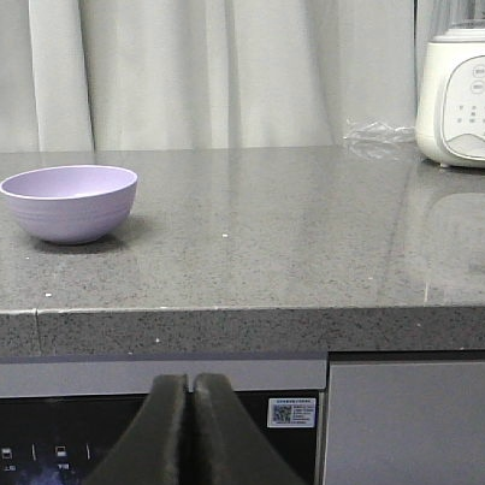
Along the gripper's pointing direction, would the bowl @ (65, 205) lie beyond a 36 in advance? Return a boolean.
false
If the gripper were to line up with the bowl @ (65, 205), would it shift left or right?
left
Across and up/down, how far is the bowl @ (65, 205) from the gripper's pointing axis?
left: 4.2 in, down: 2.6 in
